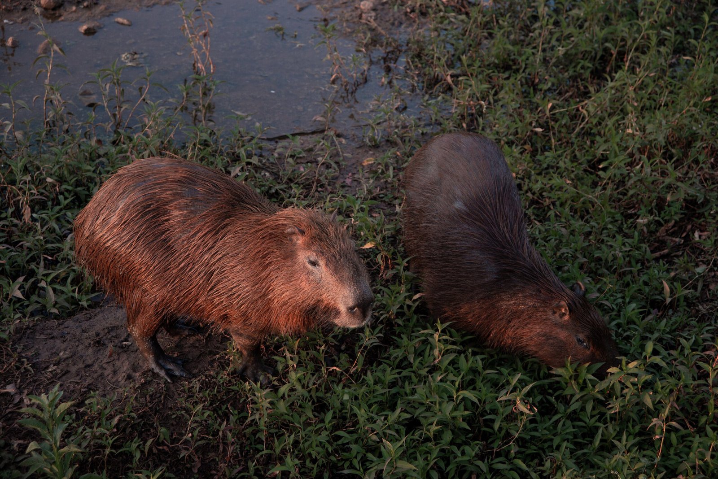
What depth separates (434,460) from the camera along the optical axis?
9.60ft

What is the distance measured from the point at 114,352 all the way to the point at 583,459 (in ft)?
8.30

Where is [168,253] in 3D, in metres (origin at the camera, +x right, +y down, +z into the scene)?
(-0.98, 0.07, 3.24)

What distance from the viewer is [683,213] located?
4.69 m

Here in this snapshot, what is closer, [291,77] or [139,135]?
[139,135]

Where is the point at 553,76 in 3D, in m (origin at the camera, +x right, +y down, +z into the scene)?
(1.78, -1.49, 5.74)

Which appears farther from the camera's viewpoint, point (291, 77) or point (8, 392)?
point (291, 77)

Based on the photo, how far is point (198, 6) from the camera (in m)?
6.13

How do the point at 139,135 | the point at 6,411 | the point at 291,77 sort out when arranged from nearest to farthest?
the point at 6,411 → the point at 139,135 → the point at 291,77

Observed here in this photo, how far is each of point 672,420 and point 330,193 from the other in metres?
2.72

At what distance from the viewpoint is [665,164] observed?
4883 mm

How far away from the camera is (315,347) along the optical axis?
360 cm

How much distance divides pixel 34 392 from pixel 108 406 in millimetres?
434

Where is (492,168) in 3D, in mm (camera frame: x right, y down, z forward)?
(868, -461, 4090)

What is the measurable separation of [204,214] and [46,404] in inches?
47.3

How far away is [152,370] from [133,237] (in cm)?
74

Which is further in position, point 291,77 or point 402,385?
point 291,77

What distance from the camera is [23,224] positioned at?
158 inches

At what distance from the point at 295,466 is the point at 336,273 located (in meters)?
0.93

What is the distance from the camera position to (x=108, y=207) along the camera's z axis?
325 cm

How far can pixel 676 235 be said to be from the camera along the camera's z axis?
463 centimetres

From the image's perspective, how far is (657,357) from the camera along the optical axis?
312 centimetres

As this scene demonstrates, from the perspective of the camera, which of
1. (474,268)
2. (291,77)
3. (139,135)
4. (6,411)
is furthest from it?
(291,77)
